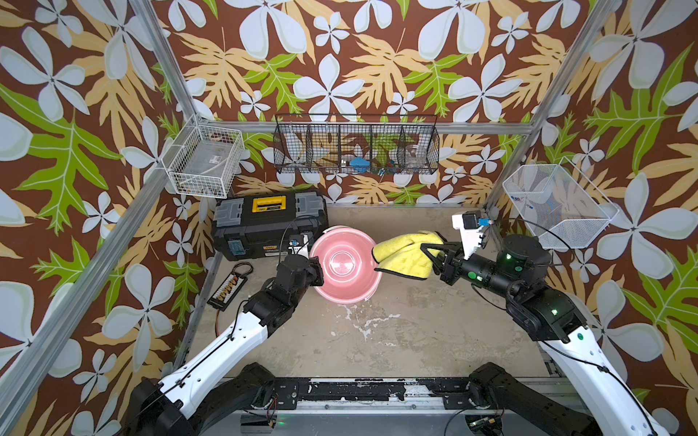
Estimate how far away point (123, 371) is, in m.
0.640
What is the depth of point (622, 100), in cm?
65.0
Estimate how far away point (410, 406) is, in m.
0.748
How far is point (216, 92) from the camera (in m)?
0.874
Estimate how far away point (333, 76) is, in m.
0.835
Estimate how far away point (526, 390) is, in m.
0.589
